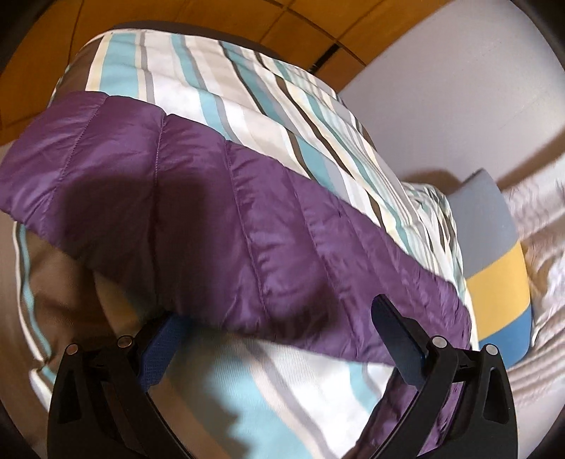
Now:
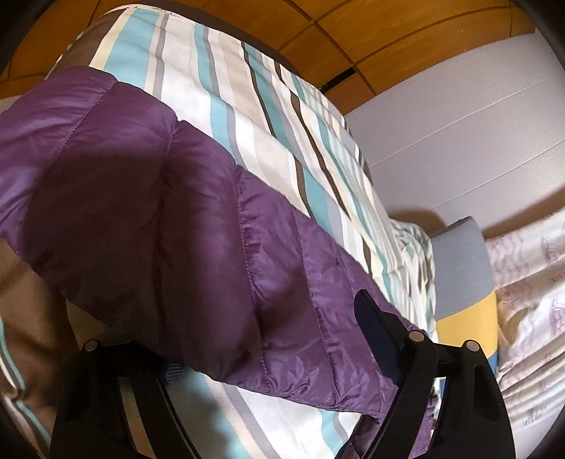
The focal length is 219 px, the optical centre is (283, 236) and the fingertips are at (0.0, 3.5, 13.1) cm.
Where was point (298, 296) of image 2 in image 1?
[300, 246]
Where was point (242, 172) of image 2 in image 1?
[231, 145]
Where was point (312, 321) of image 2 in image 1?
[317, 268]
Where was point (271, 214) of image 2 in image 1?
[264, 176]
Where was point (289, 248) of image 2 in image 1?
[285, 203]
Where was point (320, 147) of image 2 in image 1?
[313, 119]
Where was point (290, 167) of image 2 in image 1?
[283, 137]
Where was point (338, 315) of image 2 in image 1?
[346, 261]
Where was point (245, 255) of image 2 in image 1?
[239, 213]
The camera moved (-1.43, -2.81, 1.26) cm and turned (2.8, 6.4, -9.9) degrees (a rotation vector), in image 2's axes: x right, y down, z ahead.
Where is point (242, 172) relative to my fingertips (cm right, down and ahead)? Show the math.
Match in image 1: (231, 145)
Lens distortion: too large to triangulate
Depth by eye ≈ 15.3 cm
Right of the camera ≈ -3.0 cm
Down from the camera ≈ -4.7 cm
Offset = (right, down, depth) − fingertips = (-3.0, -4.7, 15.3) − (0.0, 3.5, 13.1) = (-3.0, -8.2, 2.2) cm
Would the fingertips close on that exact spot? no
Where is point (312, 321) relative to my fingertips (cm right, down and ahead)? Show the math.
Match in image 1: (317, 268)
Lens distortion: too large to triangulate
Depth by eye ≈ 13.7 cm
Right of the camera ≈ 1.9 cm
Down from the camera ≈ 5.7 cm
Offset = (right, down, depth) − fingertips = (1.9, 5.7, 13.7) − (0.0, 3.5, 13.1) = (1.9, 2.2, 0.6) cm
Would the fingertips close on that exact spot? no
